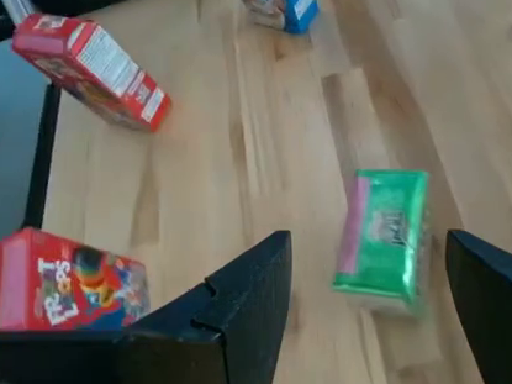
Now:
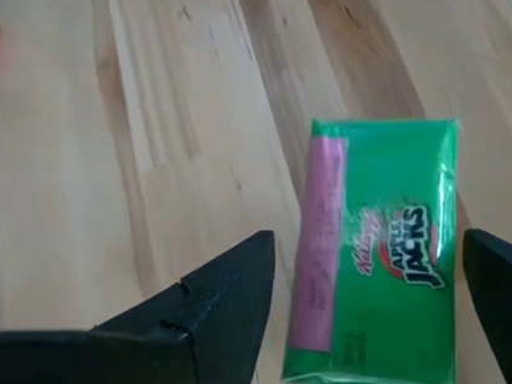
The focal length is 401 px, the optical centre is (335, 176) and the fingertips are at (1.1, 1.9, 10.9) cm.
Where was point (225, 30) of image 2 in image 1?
[311, 108]
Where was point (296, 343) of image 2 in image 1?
[343, 270]
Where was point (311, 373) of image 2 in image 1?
[346, 285]
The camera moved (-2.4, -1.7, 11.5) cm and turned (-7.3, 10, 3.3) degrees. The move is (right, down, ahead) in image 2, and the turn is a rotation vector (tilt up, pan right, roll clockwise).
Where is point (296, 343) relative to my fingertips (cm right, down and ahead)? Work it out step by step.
Match in image 1: (343, 270)
Lens distortion: small
Without the rotation = (343, 270) rotated by (7.3, -10, -3.3) degrees = (277, 219)
Shift in y = 219 - 343 = -124 px
Pixels from centre = 219 - 176 = 43 px
Depth = (focal length * move down - pixels from centre * move ahead) / shift = (401 * (-1.7) - 43 * 11.5) / (-124) = (-681.7 - 494.5) / (-124) = -1176.2 / (-124) = 9.5 cm
Right of the camera = (x - centre x) * depth / focal length = (296 - 335) * 9.5 / 401 = -0.9 cm
Down from the camera = (y - centre y) * depth / focal length = (343 - 176) * 9.5 / 401 = 4.0 cm
From the fingertips = (right, down, depth) - fingertips = (-0.9, 4.0, 9.5) - (1.1, 1.9, 10.9) = (-2.0, 2.1, -1.4) cm
Would closing now pinch that exact spot? maybe
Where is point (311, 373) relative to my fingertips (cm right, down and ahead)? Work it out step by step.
Match in image 1: (346, 285)
Lens distortion: small
Without the rotation = (346, 285) rotated by (7.3, -10, -3.3) degrees = (281, 234)
Shift in y = 234 - 373 = -139 px
Pixels from centre = 234 - 176 = 58 px
Depth = (focal length * move down - pixels from centre * move ahead) / shift = (401 * (-1.7) - 58 * 11.5) / (-139) = (-681.7 - 667) / (-139) = -1348.7 / (-139) = 9.7 cm
Right of the camera = (x - centre x) * depth / focal length = (311 - 335) * 9.7 / 401 = -0.6 cm
Down from the camera = (y - centre y) * depth / focal length = (373 - 176) * 9.7 / 401 = 4.8 cm
From the fingertips = (right, down, depth) - fingertips = (-0.6, 4.8, 9.7) - (1.1, 1.9, 10.9) = (-1.7, 2.9, -1.2) cm
Would closing now pinch that exact spot? no
